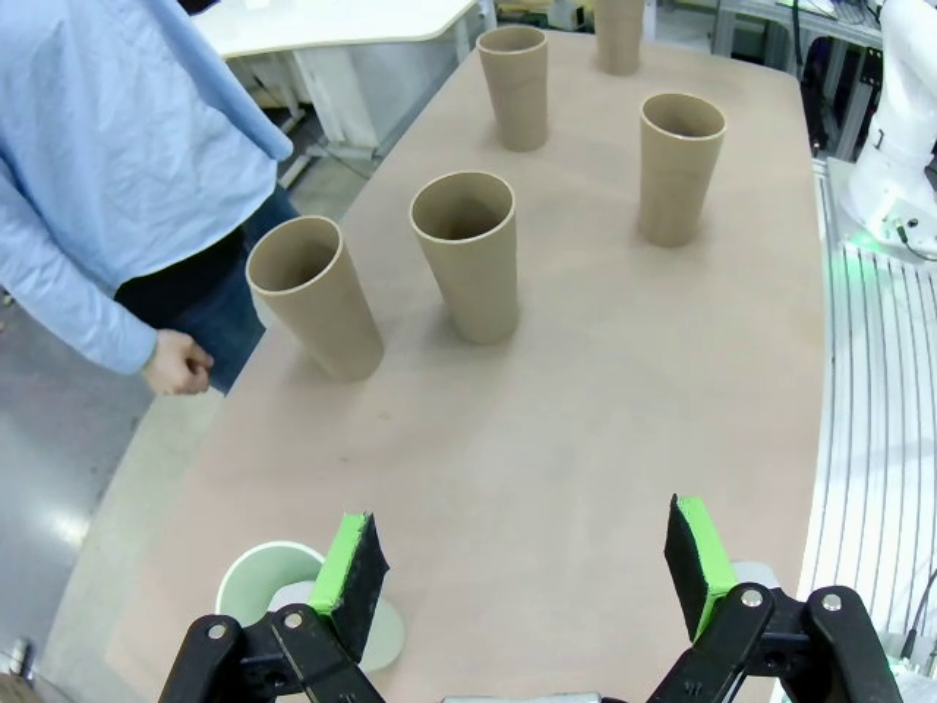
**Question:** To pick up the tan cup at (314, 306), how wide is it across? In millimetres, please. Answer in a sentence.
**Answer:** It measures about 75 mm.

